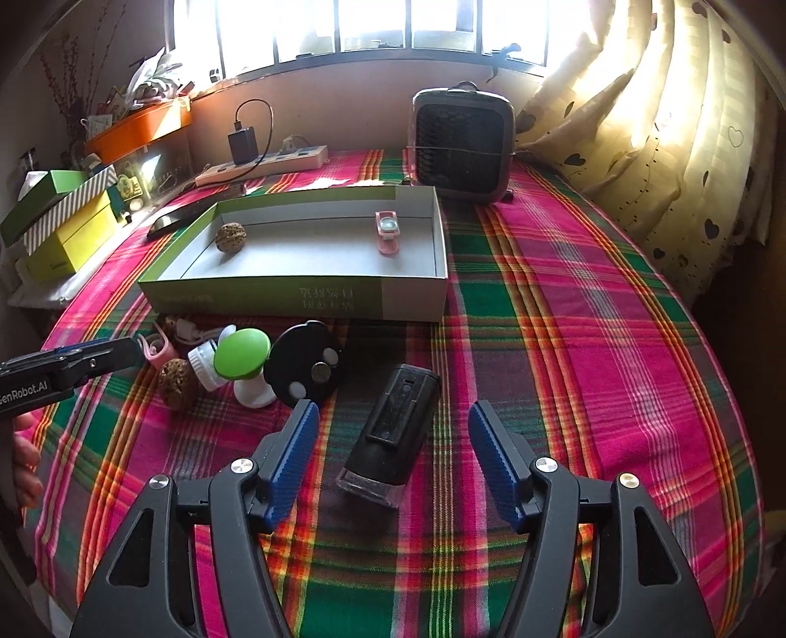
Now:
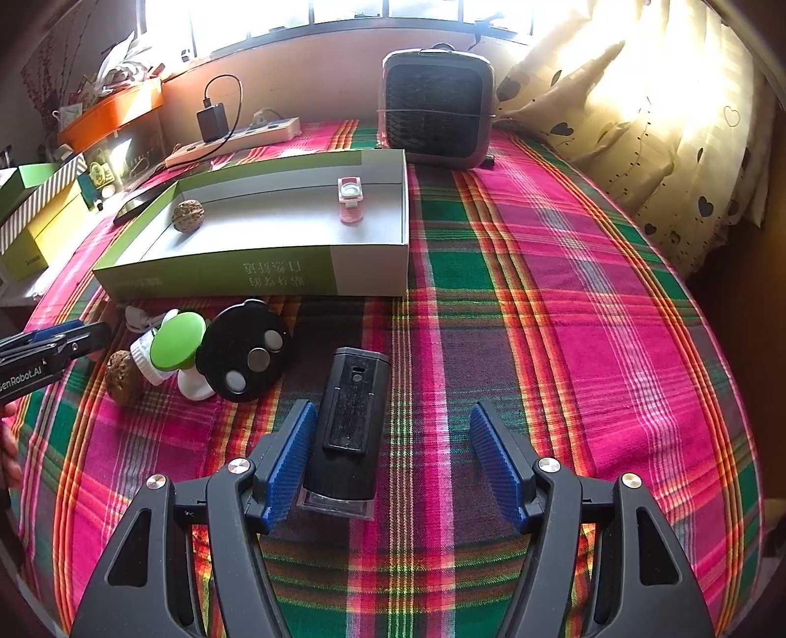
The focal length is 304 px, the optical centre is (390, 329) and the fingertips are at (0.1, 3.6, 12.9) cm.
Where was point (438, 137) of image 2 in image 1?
[463, 174]
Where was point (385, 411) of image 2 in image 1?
[429, 417]
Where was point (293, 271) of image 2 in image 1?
[345, 297]
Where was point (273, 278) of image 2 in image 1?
[326, 302]
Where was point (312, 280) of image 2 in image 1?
[360, 306]
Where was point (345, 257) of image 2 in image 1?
[392, 288]
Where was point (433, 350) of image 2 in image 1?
[466, 368]
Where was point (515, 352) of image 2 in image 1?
[534, 370]
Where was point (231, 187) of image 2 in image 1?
[270, 212]
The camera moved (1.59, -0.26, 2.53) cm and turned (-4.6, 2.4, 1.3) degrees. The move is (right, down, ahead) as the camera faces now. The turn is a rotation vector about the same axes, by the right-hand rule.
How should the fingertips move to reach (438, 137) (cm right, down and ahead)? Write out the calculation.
In image 1: (463, 174)
Lens distortion: too large to triangulate
Estimated depth ≈ 25.2 cm
Right of the camera ≈ 4.7 cm
Down from the camera ≈ -18.9 cm
From the fingertips = (right, down, depth) - fingertips = (4.7, -18.9, 25.2) - (0.1, 3.6, 12.9) = (4.6, -22.5, 12.3) cm
Would the fingertips close on that exact spot? no
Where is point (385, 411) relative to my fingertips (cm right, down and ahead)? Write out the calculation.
In image 1: (429, 417)
Lens distortion: small
Without the rotation = (429, 417) rotated by (4.6, -2.4, -1.3) degrees = (417, 390)
Shift in x = 417 - 385 = 32 px
Pixels from centre = 417 - 390 = 27 px
Depth = (focal length · move right - pixels from centre · move ahead) / shift = (304 · 1.59 - 27 · 2.53) / 32 = (483.36 - 68.31) / 32 = 415.05 / 32 = 13.0 cm
Right of the camera = (x - centre x) · depth / focal length = (385 - 390) · 13.0 / 304 = -0.2 cm
Down from the camera = (y - centre y) · depth / focal length = (411 - 329) · 13.0 / 304 = 3.5 cm
From the fingertips = (right, down, depth) - fingertips = (-0.2, 3.5, 13.0) - (0.1, 3.6, 12.9) = (-0.3, -0.1, 0.1) cm
Would the fingertips close on that exact spot? yes
